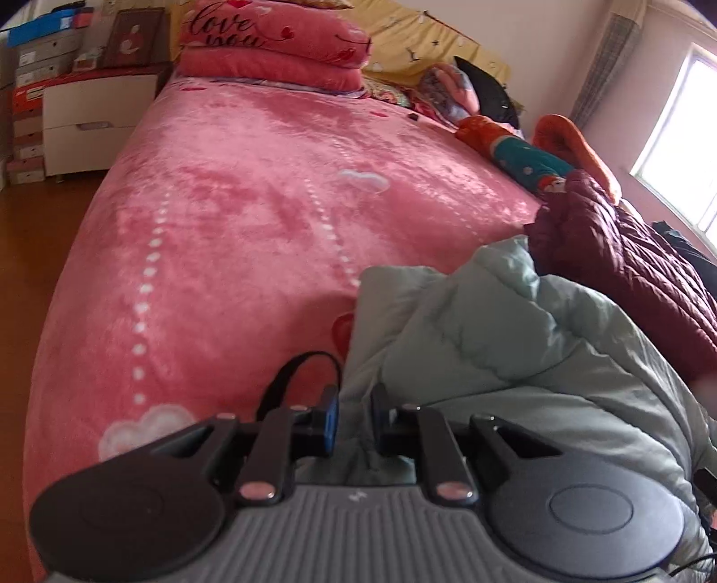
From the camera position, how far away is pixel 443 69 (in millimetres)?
1262

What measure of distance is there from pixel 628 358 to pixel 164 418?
257 mm

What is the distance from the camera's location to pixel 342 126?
0.69 meters

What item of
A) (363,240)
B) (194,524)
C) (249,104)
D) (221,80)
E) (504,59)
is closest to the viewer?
(194,524)

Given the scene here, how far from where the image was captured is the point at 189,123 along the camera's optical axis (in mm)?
430

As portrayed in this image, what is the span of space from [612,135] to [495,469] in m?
2.63

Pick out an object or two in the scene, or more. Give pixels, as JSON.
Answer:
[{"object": "blown-out window", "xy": [681, 133]}]

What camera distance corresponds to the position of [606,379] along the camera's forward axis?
14.2 centimetres

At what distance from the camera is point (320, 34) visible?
0.76m

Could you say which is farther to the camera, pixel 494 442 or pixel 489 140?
pixel 489 140

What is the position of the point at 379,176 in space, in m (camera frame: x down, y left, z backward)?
(-0.216, -0.036, -0.491)

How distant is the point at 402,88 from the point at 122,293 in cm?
157.9

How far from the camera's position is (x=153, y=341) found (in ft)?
0.54

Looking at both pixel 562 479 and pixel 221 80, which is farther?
pixel 221 80

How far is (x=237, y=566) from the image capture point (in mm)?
39

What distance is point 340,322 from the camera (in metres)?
0.24

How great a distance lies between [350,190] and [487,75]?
5.185 feet

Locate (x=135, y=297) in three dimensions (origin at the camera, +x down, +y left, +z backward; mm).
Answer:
(-12, 140, -180)
